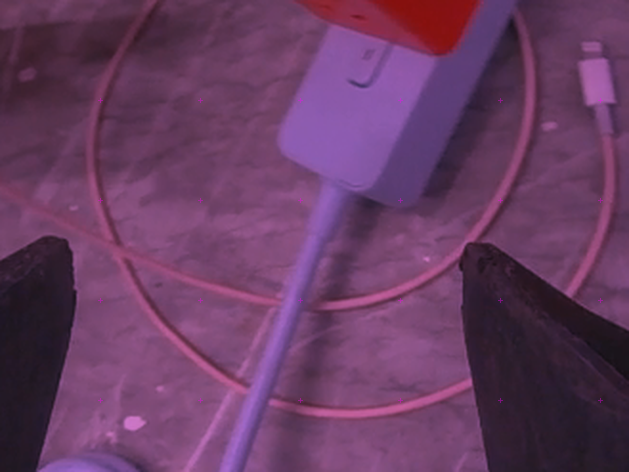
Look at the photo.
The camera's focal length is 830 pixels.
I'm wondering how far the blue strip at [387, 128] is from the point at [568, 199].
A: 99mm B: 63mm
B
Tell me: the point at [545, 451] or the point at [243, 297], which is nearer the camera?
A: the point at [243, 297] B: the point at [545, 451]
B
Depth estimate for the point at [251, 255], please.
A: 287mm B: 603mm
A
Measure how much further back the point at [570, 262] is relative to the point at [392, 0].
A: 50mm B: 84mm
A
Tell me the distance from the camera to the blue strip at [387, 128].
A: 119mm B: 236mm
B
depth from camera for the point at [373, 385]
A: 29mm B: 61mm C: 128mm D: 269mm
D
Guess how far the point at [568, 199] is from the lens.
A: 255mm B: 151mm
A
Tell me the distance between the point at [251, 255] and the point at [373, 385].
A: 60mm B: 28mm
A
